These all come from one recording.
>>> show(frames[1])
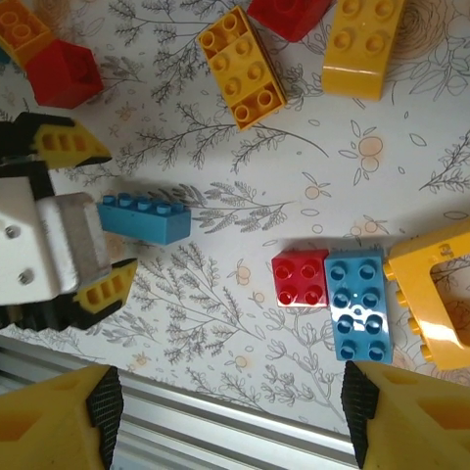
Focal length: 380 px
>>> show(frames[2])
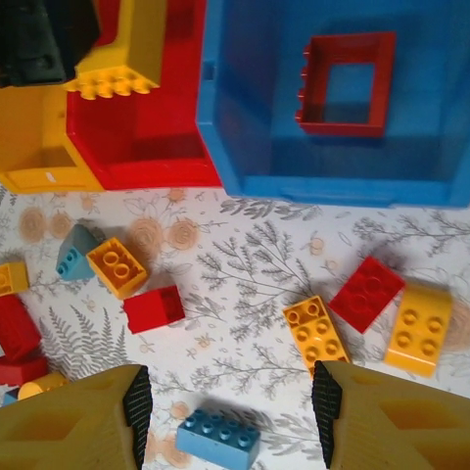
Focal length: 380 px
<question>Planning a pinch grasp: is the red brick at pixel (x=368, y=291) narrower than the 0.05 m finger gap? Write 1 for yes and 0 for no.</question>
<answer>1</answer>
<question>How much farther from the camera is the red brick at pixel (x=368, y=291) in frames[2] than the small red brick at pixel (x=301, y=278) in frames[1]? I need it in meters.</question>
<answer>0.038</answer>
